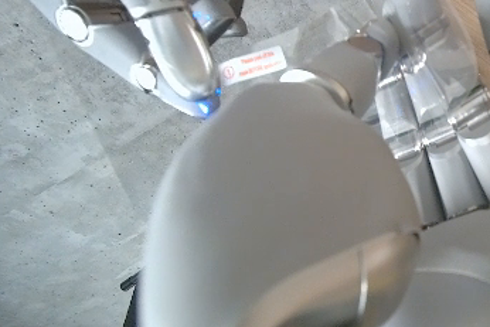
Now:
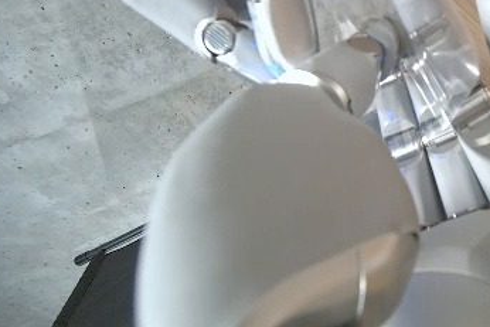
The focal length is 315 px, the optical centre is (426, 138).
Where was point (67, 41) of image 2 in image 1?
[69, 86]
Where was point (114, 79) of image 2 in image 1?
[120, 114]
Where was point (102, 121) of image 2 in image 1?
[117, 155]
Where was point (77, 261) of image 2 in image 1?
[122, 287]
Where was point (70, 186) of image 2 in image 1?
[100, 220]
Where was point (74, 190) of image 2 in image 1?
[105, 224]
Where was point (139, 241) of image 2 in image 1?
hidden
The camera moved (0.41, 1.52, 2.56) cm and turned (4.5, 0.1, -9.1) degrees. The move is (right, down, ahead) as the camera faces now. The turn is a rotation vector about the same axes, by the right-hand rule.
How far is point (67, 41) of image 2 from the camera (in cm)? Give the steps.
In image 1: (69, 86)
Lens distortion: small, but non-square pixels can throw off triangulation
Depth by eye ~ 60.1 cm
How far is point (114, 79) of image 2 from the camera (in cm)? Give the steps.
In image 1: (120, 114)
Lens distortion: small, but non-square pixels can throw off triangulation
Depth by eye ~ 65.7 cm
